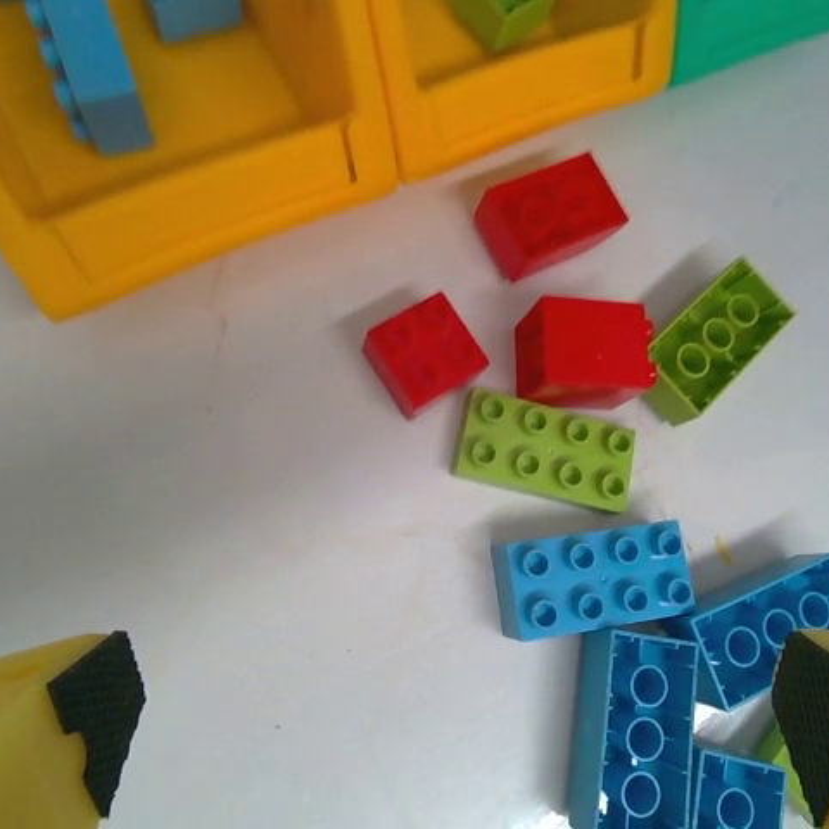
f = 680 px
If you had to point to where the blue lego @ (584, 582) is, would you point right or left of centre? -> right
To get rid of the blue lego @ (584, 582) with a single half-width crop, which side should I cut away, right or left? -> right
